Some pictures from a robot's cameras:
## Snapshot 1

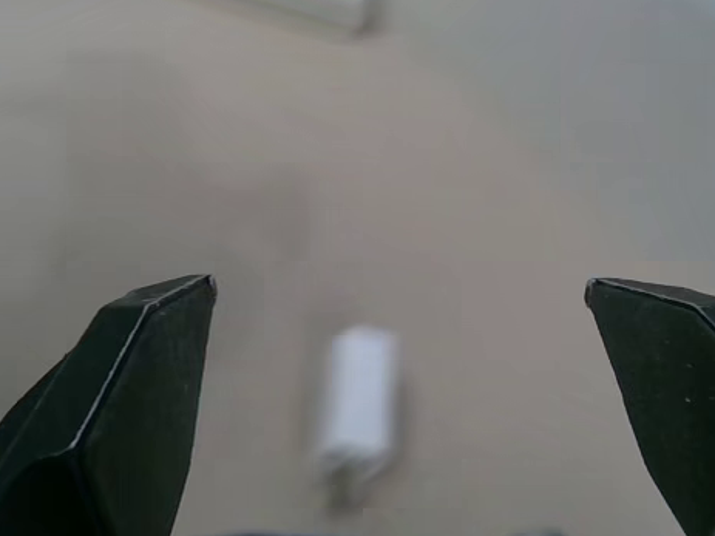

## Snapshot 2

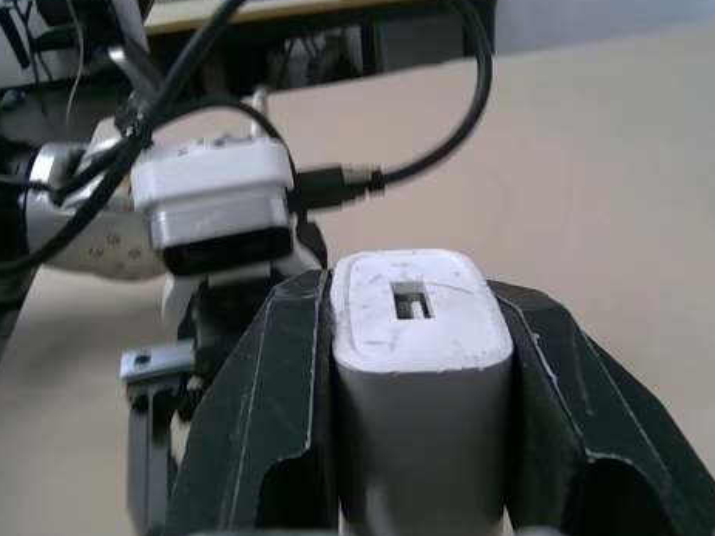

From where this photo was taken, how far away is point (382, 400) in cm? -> about 7.0 centimeters
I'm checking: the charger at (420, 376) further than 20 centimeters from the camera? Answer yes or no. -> no
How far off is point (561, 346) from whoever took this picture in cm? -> about 7.2 centimeters
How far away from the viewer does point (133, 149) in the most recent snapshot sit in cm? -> about 17.3 centimeters
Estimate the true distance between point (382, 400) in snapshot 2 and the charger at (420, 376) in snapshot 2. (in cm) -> about 0.5 centimeters
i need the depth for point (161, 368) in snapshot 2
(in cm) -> about 19.1 centimeters
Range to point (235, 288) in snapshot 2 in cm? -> about 20.8 centimeters
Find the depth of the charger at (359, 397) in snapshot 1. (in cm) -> about 22.0 centimeters
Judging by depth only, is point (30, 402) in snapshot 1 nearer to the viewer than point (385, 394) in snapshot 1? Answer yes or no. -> yes
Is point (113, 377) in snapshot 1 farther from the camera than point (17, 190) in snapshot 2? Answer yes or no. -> no
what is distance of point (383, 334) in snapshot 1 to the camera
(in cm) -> about 26.6 centimeters
